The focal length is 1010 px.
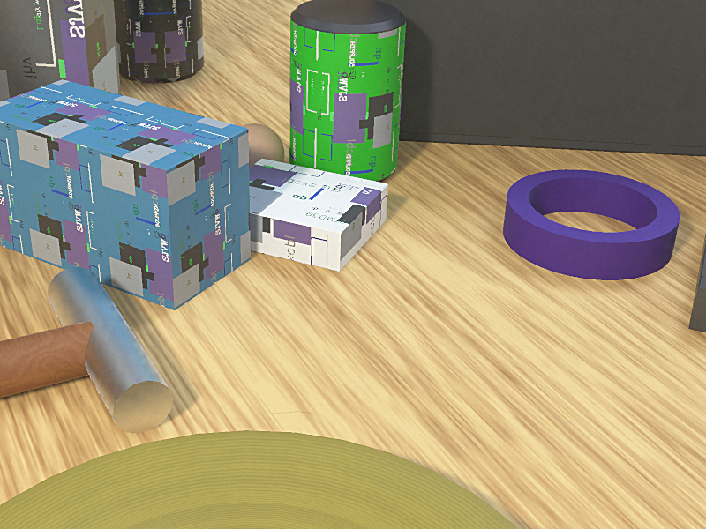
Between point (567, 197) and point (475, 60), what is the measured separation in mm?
128

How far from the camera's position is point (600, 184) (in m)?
0.639

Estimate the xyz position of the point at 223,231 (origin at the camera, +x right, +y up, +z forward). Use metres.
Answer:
(-0.070, 0.018, 0.547)

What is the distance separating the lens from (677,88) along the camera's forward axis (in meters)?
0.710

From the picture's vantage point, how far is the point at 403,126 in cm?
73.9

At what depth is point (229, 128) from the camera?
53.8 cm

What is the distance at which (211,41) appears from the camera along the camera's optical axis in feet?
3.114

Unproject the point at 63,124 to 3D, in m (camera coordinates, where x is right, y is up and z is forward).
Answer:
(-0.153, 0.074, 0.535)

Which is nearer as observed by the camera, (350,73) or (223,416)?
(223,416)

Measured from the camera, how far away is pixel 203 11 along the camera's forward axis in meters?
1.040

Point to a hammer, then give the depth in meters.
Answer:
(88, 353), 0.456 meters

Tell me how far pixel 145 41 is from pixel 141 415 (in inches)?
18.12

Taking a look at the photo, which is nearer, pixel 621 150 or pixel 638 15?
pixel 638 15

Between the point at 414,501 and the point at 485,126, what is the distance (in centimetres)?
40.2

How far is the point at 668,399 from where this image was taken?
47.5cm

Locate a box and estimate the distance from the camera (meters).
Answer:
[312,213], 0.577 meters

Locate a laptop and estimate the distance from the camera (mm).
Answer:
[556, 74], 709 mm

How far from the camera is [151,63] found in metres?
0.826

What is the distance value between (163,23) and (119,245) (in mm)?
339

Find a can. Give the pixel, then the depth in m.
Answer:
[346,86], 0.632 m

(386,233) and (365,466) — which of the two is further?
(386,233)
